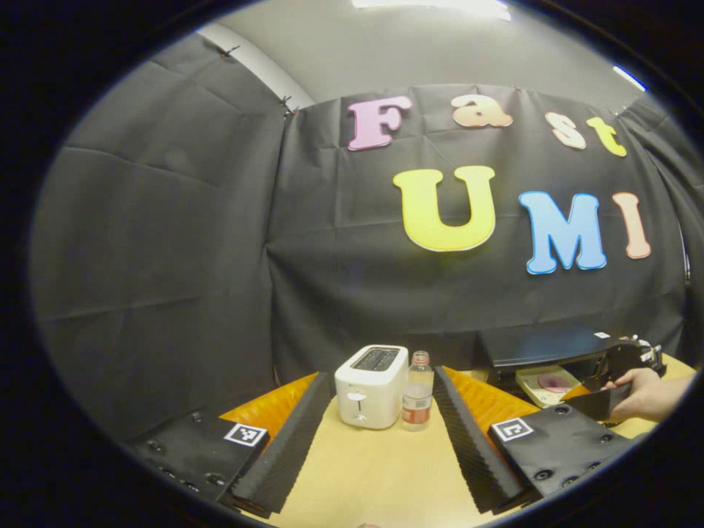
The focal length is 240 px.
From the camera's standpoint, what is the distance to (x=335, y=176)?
868 mm

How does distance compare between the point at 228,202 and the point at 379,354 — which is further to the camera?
the point at 228,202

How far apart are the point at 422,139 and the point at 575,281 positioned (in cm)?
82.8

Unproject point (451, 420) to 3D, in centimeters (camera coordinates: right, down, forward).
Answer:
(4.9, 9.1, 8.6)

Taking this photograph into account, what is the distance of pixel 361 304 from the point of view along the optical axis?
77.3 cm

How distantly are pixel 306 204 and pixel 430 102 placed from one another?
762 mm

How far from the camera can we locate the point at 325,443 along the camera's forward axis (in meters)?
0.375

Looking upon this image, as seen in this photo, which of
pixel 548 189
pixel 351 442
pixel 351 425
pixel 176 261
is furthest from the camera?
pixel 548 189

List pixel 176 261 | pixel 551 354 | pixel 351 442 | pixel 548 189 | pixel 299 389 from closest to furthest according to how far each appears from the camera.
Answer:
1. pixel 299 389
2. pixel 551 354
3. pixel 351 442
4. pixel 176 261
5. pixel 548 189

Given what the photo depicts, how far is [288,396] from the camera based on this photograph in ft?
0.360

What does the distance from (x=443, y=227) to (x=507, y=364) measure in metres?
0.512

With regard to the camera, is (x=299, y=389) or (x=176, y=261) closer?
(x=299, y=389)

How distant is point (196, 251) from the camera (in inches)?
23.04

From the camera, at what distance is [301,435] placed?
0.266 feet

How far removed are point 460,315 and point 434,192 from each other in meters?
0.475

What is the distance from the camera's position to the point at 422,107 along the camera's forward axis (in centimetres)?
77.5

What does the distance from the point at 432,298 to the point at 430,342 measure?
0.169m

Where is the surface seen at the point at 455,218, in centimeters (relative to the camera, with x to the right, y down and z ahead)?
(34.0, -17.2, 70.8)

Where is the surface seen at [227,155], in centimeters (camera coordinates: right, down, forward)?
(-47.2, -45.4, 69.9)

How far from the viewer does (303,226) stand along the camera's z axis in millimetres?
873

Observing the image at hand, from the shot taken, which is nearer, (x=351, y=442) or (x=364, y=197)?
(x=351, y=442)

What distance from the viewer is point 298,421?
8.4 centimetres

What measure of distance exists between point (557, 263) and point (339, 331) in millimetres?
828
